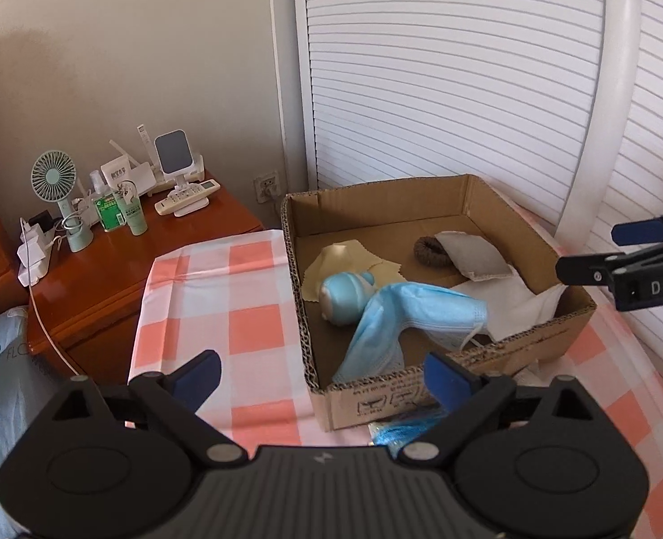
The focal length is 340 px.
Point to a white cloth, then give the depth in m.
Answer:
[513, 308], 0.290 m

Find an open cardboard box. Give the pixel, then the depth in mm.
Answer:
[529,351], 228 mm

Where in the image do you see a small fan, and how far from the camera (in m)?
[58,185], 0.460 m

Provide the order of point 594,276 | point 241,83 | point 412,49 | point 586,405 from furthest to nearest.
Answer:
point 241,83, point 412,49, point 594,276, point 586,405

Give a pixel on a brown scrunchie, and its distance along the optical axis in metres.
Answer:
(425, 251), 0.354 metres

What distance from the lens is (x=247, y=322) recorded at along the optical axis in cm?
33.1

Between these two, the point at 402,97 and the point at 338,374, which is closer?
the point at 338,374

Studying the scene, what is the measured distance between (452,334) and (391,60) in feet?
1.84

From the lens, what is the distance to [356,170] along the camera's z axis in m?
0.84

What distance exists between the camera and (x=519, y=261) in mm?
335

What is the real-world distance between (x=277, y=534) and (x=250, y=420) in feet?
0.78

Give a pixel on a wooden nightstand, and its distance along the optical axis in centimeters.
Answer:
(116, 252), 52.0 centimeters

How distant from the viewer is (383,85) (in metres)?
0.62

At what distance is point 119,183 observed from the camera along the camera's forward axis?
1.585ft

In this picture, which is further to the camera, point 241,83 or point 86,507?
point 241,83

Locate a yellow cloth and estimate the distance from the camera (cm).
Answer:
[349,261], 33.0 cm

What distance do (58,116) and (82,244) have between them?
0.33m

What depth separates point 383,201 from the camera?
1.322 ft

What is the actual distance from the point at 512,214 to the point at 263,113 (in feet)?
2.47

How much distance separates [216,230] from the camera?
0.55 m

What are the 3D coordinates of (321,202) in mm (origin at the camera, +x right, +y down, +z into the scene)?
(-12, -78, 386)

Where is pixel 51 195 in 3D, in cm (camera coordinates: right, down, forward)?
(-53.4, -14.6, 46.1)

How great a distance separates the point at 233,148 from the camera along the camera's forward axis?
2.843 ft
